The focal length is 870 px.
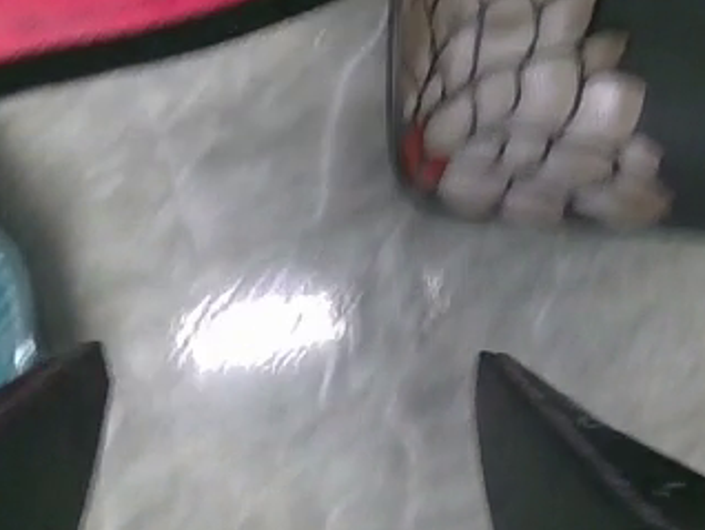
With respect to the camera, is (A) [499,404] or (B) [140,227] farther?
(B) [140,227]

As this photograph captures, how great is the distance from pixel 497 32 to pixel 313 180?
0.209 ft

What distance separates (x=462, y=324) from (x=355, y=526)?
74 mm

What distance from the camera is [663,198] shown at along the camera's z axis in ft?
0.729

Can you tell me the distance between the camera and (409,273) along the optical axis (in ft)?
0.822

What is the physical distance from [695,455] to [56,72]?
21.7 cm

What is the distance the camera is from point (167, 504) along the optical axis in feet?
0.891

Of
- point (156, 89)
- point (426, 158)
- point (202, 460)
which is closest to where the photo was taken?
point (426, 158)

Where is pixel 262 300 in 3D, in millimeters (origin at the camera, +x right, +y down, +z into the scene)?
(-26, 10, 253)

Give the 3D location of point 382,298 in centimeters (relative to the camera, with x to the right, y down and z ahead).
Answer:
(0.8, 1.0, 25.3)

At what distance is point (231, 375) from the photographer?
0.259 m

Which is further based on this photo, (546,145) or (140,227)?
(140,227)

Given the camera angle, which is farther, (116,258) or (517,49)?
(116,258)

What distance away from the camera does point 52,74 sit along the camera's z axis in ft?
0.759

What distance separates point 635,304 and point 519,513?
152mm

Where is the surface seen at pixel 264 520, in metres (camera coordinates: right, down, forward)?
(-0.028, 0.080, 0.273)

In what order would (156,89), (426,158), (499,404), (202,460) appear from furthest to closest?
(202,460) > (156,89) > (426,158) > (499,404)

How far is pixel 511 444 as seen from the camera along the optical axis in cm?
12.0

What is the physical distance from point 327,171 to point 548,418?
14.4 cm

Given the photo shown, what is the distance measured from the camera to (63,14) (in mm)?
224

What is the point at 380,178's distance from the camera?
0.243m

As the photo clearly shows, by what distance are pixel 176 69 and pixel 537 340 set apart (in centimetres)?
12.9

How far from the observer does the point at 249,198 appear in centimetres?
24.5
